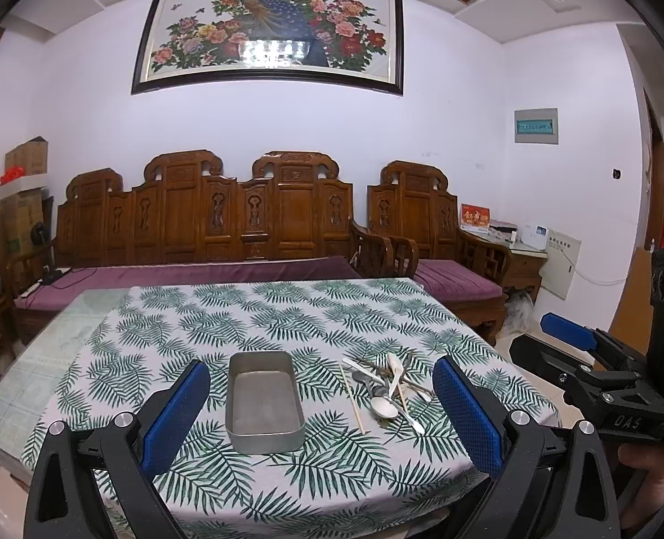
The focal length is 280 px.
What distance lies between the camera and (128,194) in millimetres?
1362

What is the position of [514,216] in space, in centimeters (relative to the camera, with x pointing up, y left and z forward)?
(45.6, -151.4, 189.9)

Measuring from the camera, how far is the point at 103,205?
1.32m

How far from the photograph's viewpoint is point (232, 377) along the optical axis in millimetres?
484

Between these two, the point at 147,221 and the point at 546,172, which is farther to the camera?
the point at 546,172

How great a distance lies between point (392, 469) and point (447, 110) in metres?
2.16

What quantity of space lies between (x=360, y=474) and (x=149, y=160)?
1888mm

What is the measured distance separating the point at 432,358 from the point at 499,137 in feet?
7.11

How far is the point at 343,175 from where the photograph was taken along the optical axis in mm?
1704

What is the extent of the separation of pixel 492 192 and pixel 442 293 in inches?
52.21

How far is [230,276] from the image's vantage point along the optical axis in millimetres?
1331

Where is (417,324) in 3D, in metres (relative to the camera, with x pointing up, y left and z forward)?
(-0.160, -0.256, 0.783)

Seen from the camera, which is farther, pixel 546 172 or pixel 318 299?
pixel 546 172

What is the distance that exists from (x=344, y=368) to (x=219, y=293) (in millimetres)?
532

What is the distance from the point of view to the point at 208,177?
4.877ft

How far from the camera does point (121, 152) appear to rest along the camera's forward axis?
130.3 cm

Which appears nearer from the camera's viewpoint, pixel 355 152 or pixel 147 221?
pixel 147 221

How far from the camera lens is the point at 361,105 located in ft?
5.18

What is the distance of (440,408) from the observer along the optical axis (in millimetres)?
462

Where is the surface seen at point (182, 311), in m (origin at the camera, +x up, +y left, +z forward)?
(-0.124, 0.450, 0.739)

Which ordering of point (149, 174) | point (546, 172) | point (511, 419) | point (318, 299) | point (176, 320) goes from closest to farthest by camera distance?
point (511, 419), point (176, 320), point (318, 299), point (149, 174), point (546, 172)

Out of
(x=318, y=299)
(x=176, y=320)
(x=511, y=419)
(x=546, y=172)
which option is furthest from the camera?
(x=546, y=172)

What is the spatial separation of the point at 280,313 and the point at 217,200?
1.05 m
